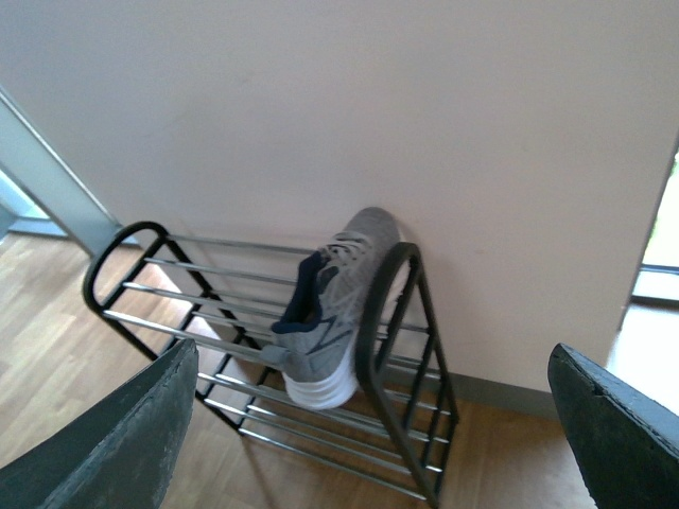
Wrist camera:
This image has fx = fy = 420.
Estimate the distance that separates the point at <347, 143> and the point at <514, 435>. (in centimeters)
approximately 69.8 cm

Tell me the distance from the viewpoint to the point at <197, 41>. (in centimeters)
approximately 45.3 cm

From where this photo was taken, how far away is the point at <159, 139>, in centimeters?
approximately 59.0 cm

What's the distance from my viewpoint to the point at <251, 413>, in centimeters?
approximately 104.9 cm

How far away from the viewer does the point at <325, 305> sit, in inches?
approximately 15.7 in

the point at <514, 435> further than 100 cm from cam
no

